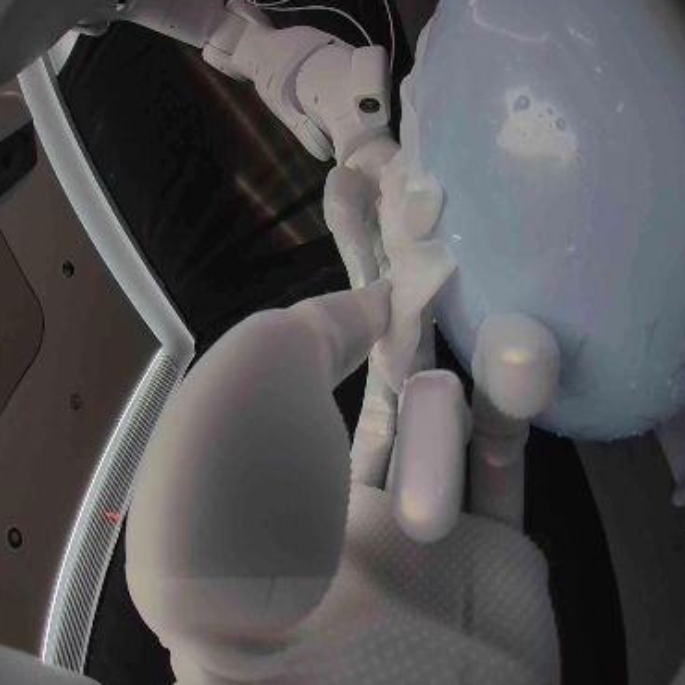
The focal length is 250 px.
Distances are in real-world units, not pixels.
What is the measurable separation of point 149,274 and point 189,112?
791 mm

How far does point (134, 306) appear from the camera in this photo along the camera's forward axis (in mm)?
1107

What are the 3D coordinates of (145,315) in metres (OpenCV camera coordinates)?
(-1.121, -0.144, 1.176)

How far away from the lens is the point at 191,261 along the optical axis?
1224 millimetres

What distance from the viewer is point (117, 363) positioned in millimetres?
997

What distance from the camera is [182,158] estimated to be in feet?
2.969

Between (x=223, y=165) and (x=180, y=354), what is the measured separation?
38.92 inches

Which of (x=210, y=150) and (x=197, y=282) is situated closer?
(x=210, y=150)

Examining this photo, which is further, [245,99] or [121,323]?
[121,323]

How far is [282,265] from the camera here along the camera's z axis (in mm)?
1241

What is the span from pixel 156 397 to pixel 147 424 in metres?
0.146

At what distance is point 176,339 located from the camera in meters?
1.401

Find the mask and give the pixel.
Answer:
(415, 254)

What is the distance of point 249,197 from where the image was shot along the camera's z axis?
1.034 metres

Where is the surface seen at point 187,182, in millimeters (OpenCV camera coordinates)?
(-713, -618, 971)

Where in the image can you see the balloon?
(597,182)

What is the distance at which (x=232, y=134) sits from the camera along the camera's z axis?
0.870 meters

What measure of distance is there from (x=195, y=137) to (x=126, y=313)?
0.814 meters
